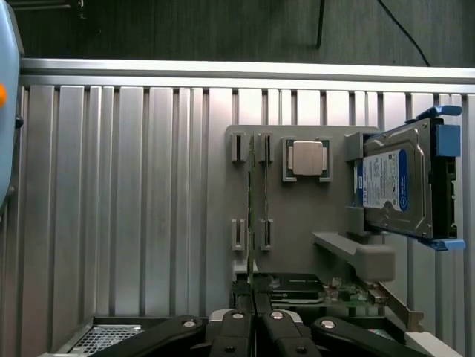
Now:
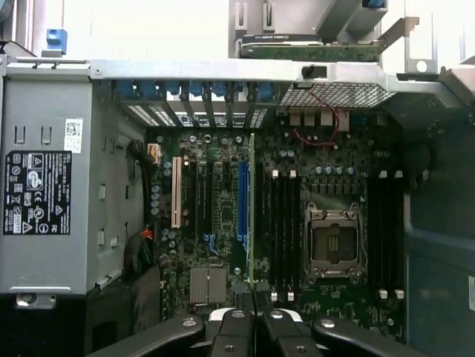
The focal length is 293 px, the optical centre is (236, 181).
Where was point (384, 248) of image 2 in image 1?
out of view
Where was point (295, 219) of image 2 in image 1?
out of view
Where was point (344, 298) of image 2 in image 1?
out of view
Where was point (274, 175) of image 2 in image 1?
out of view
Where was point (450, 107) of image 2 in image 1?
out of view
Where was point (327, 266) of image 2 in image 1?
out of view
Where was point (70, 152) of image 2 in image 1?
out of view
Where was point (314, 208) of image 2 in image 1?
out of view
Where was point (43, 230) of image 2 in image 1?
out of view
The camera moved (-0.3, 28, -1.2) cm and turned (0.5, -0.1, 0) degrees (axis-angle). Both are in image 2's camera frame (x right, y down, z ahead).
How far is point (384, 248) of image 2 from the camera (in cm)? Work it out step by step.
Same point in image 1: out of view, so can't triangulate
Estimated depth: about 37.0 cm
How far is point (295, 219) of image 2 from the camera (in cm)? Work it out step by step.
Same point in image 1: out of view, so can't triangulate
Estimated depth: about 36.9 cm
